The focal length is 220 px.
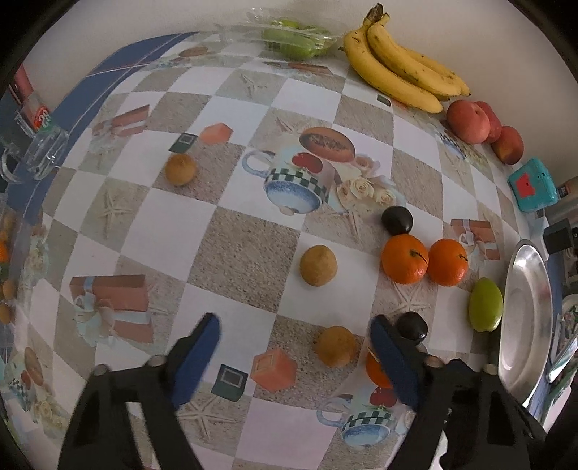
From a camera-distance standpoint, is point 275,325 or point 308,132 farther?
point 308,132

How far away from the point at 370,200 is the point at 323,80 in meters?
0.18

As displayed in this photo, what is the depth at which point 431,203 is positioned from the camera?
0.19 meters

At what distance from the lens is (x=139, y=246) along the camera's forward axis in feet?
0.47

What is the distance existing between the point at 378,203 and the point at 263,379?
165 mm

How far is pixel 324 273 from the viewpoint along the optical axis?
139 millimetres

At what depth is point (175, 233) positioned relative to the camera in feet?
0.49

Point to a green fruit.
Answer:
(484, 310)

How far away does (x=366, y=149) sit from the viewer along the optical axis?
7.52 inches

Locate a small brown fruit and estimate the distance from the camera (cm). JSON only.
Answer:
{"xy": [336, 346], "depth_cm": 12.7}

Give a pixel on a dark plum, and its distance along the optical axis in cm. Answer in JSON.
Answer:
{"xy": [411, 325], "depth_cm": 13.9}

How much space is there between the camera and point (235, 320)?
14.1 centimetres

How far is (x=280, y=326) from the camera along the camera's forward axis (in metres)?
0.14

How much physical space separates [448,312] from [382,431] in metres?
0.12

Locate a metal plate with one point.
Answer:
(520, 318)

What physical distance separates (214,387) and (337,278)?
0.387ft

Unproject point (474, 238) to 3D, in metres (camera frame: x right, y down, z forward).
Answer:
(0.206, -0.019, 0.188)

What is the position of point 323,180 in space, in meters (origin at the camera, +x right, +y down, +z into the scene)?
(0.025, -0.061, 0.176)

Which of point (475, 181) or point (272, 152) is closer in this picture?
point (272, 152)

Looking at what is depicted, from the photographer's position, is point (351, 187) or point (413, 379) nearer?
point (413, 379)

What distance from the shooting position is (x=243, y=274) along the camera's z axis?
149 millimetres

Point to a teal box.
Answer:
[534,183]

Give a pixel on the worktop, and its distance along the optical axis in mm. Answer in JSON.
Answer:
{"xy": [249, 253], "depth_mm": 154}
